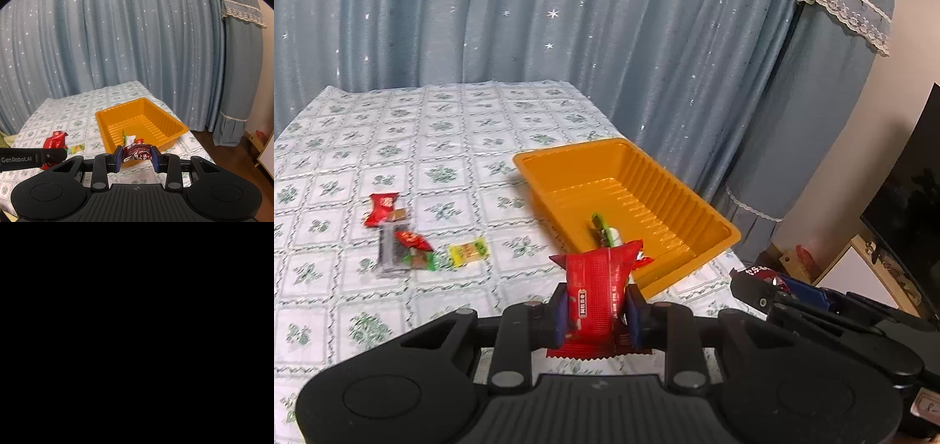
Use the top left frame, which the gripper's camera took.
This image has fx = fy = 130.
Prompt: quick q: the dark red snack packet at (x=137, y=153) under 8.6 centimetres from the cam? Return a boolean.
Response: false

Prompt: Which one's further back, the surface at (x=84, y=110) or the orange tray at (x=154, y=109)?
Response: the surface at (x=84, y=110)

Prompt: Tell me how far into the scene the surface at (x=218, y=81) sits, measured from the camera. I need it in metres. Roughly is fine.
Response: 1.10 metres

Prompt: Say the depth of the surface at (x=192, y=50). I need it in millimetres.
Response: 1018 millimetres

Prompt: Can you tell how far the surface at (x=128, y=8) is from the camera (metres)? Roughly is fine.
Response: 0.69 metres

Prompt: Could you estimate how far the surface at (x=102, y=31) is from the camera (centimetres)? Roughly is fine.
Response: 78 centimetres

